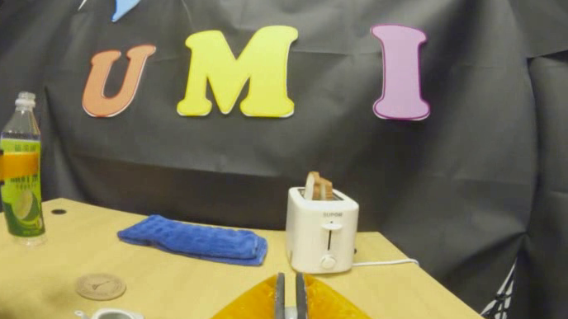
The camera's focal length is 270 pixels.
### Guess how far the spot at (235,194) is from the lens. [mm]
about 723 mm

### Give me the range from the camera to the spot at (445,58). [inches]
about 22.5 in

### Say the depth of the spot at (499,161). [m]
about 0.520 m

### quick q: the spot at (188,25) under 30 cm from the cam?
no

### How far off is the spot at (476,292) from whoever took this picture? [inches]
about 20.6 in

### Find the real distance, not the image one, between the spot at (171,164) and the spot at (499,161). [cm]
about 90.2 cm

